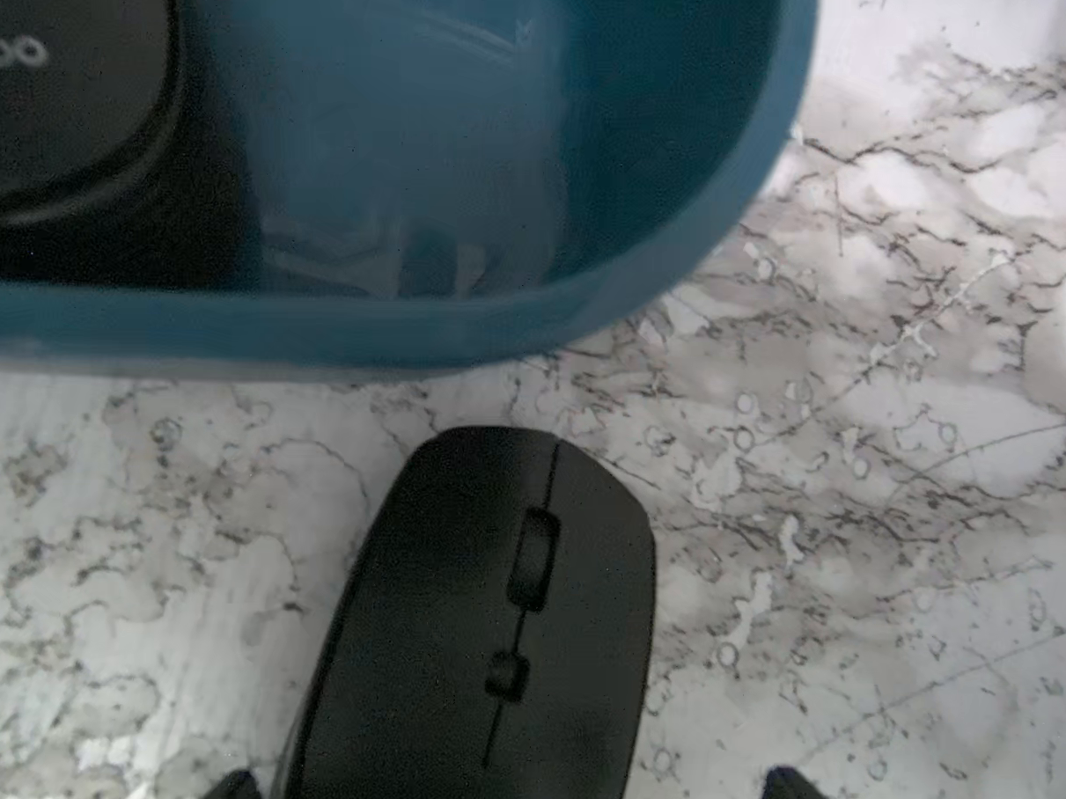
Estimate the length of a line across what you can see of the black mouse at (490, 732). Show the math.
Actual size ≈ 5.9 cm
Opposite edges: (317, 670), (625, 780)
Size in the image = √((625 − 317)² + (780 − 670)²) = 327 px
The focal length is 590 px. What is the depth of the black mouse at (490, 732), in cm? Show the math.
Distance = focal length × actual size ÷ size in the image = 590 × 5.9 ÷ 327 = 10.6 cm
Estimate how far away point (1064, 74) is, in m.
0.18
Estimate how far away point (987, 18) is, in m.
0.17
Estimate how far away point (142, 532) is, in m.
0.11
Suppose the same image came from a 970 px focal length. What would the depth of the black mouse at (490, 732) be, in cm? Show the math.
Distance = focal length × actual size ÷ size in the image = 970 × 5.9 ÷ 327 = 17.5 cm
